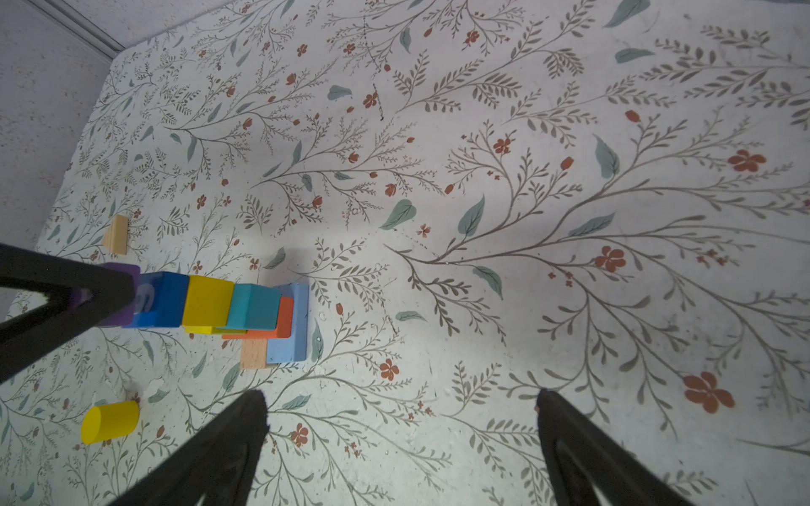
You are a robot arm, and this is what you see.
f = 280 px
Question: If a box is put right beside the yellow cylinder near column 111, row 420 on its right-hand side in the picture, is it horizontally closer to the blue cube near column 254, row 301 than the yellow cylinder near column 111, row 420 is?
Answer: yes

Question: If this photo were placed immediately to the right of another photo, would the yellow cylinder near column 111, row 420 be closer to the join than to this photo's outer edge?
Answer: yes

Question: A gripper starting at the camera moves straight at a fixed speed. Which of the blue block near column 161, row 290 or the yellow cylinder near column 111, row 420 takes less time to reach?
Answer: the blue block

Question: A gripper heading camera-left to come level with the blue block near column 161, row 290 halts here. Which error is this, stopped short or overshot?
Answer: stopped short

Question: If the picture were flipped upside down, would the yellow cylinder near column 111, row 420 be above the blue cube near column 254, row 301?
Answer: yes

